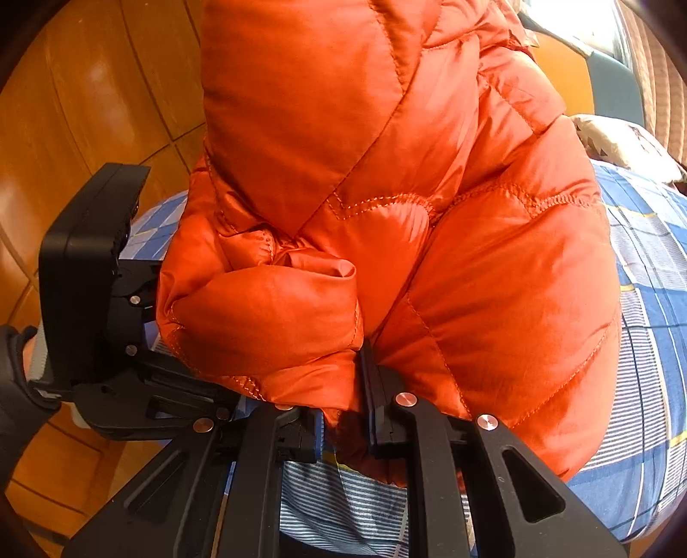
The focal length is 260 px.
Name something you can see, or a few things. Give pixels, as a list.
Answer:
- patterned pillow (623, 146)
- orange puffer jacket (430, 241)
- dark sleeve (17, 386)
- glossy wooden floor (86, 107)

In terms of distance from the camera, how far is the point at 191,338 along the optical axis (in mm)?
80

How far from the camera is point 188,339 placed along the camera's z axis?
0.264ft
